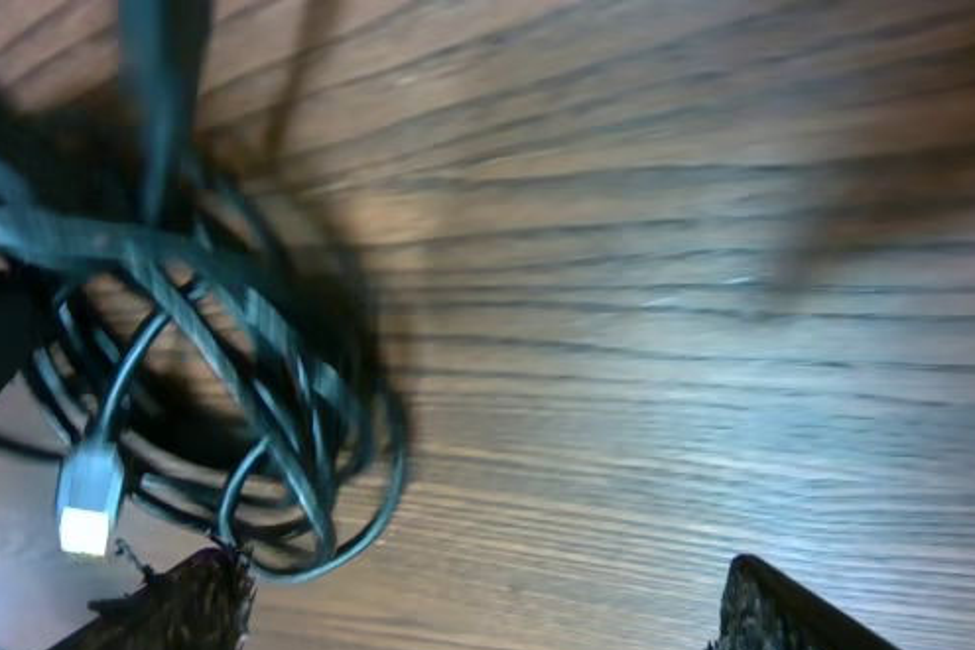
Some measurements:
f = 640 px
Seen from the wrist camera, the plug seen at 91,473 is offset from the fingertips by 0.11m left.
Only counting the approach direction, the plug seen at 91,473 is forward of the fingertip plane by 0.08m.
